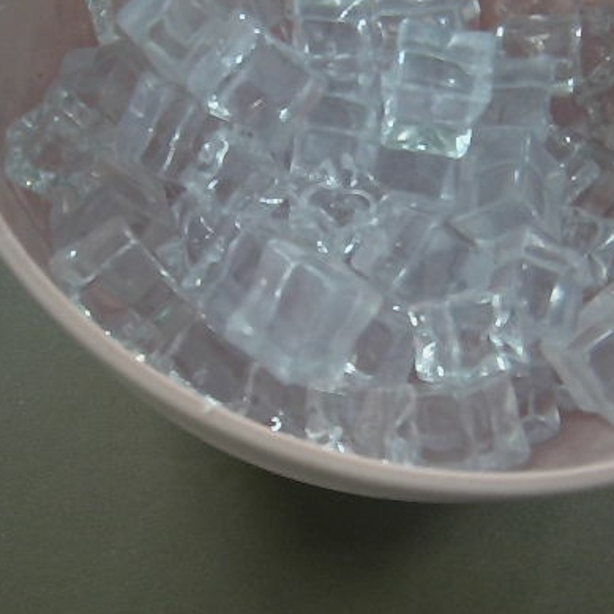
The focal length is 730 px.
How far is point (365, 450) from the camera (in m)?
0.140
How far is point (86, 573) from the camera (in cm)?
19.5
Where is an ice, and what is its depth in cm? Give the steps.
Pixel: (439, 81)
Endpoints: (382, 80), (490, 97)
Apparent size = √((490 - 382)² + (97 - 80)²) = 109 px
Actual size ≈ 2.8 cm
Distance from the camera = focal length × actual size / apparent size = 730 × 2.8 / 109 = 18.8 cm
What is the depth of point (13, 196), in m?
0.149
